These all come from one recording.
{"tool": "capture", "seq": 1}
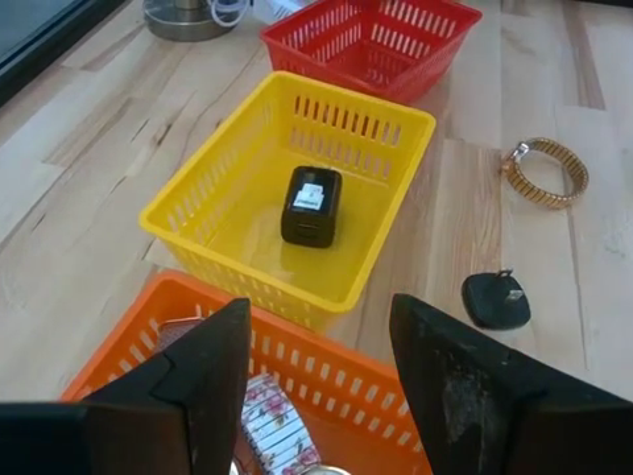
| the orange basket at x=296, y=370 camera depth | 0.187 m |
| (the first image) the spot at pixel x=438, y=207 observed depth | 0.299 m |
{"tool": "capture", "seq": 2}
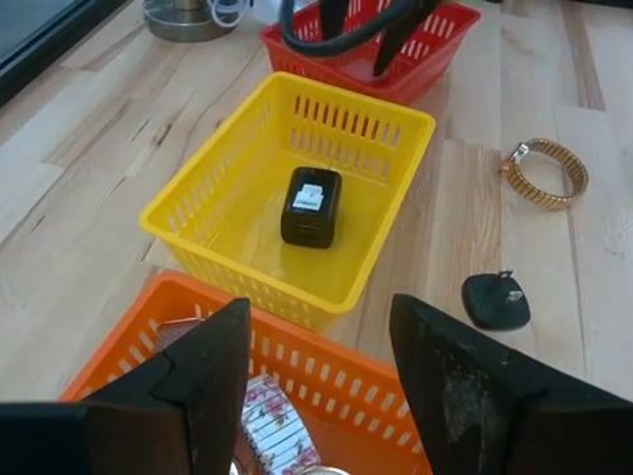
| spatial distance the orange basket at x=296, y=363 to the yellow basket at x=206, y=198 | 0.117 m |
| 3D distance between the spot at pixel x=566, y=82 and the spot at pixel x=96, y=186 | 0.412 m |
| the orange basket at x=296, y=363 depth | 0.183 m |
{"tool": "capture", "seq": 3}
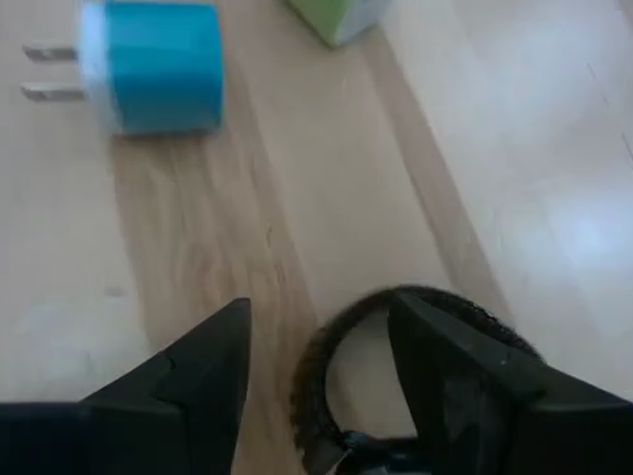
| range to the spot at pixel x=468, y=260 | 0.136 m |
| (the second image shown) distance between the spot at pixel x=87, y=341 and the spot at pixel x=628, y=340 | 0.298 m |
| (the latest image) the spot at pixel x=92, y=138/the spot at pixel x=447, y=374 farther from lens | The spot at pixel x=92, y=138 |
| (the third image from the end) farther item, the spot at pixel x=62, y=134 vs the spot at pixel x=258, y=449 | The spot at pixel x=62, y=134 |
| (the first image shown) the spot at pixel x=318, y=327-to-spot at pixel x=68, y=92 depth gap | 0.156 m |
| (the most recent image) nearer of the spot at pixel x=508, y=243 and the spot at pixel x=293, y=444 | The spot at pixel x=293, y=444 |
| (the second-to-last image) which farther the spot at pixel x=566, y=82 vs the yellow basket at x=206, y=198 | The spot at pixel x=566, y=82 |
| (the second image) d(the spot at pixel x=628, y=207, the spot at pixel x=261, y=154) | 0.258 m |
